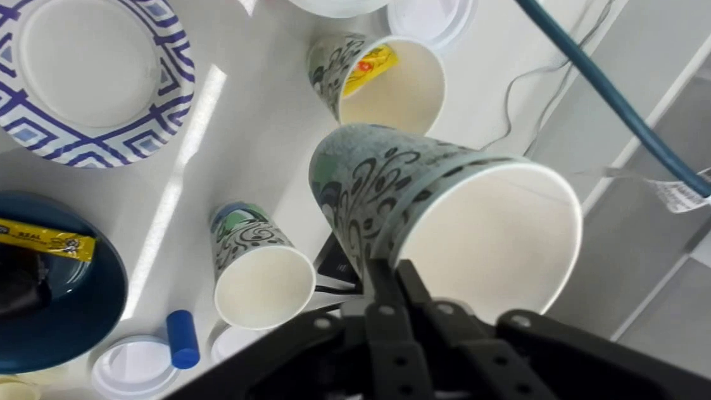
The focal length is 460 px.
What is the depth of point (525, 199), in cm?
19.1
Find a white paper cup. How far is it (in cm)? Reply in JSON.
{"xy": [264, 271], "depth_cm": 39.7}
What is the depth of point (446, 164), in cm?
16.8
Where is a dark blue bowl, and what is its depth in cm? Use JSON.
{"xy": [28, 343], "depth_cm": 42.2}
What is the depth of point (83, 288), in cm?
44.8
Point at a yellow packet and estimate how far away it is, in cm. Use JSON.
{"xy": [6, 231], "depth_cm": 39.8}
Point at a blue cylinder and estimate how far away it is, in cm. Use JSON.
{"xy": [180, 328], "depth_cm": 49.6}
